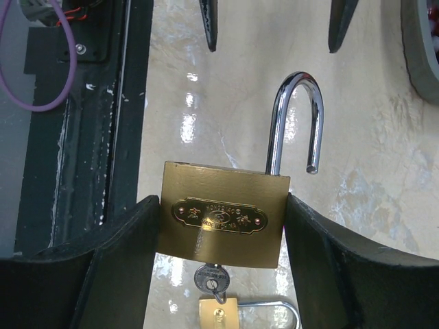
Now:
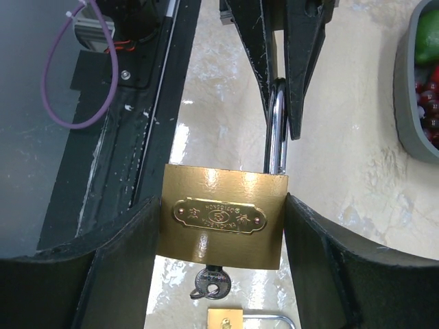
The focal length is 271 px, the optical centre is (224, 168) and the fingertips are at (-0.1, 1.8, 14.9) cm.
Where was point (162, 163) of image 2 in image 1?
[135, 145]
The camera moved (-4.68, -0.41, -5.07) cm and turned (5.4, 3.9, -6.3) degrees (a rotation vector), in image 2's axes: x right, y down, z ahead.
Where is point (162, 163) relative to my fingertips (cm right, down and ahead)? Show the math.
In image 1: (135, 145)
Lens distortion: small
Without the rotation = (135, 145) rotated by (-5.4, -3.9, 6.3) degrees = (116, 159)
Parallax in x = 116 - 162 = -46 px
Pixels from centre = 116 - 224 = -108 px
Depth = (focal length · move right - pixels from centre · move ahead) / parallax = (271 · (-4.68) - (-108) · (-5.07)) / (-46) = (-1268.28 - 547.56) / (-46) = -1815.84 / (-46) = 39.5 cm
Right of the camera ≈ -9.2 cm
Down from the camera ≈ -0.8 cm
From the fingertips = (right, down, depth) - fingertips = (-9.2, -0.8, 39.5) - (-0.1, 1.8, 14.9) = (-9.1, -2.6, 24.6) cm
Between the fingers? no
